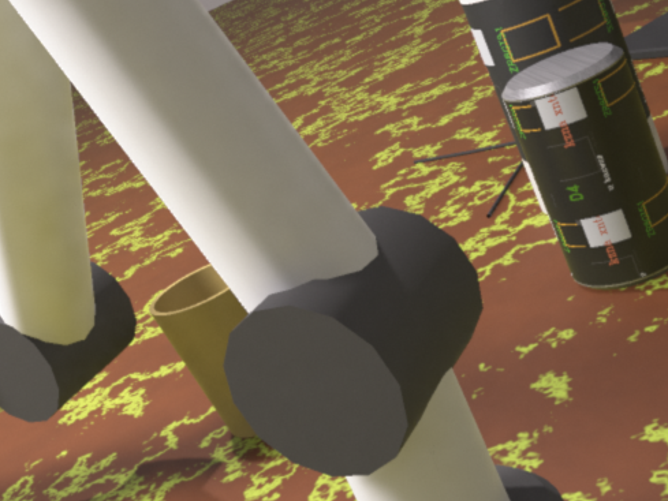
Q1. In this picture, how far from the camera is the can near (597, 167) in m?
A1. Estimated at 0.546 meters.

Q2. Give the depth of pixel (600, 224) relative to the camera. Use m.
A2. About 0.558 meters.

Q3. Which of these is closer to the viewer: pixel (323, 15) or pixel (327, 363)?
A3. Pixel (327, 363), by the look of it.

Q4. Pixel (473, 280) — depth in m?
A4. About 0.359 meters.

